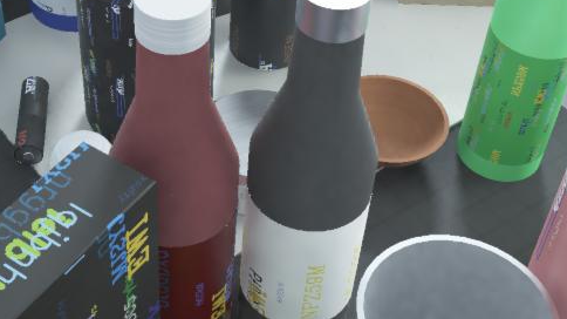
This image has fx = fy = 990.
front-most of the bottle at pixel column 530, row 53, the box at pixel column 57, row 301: the box
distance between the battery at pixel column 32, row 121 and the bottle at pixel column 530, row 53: 0.307m
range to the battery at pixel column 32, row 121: 0.626m
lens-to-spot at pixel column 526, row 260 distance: 0.605m
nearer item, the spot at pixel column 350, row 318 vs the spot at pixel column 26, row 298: the spot at pixel column 26, row 298
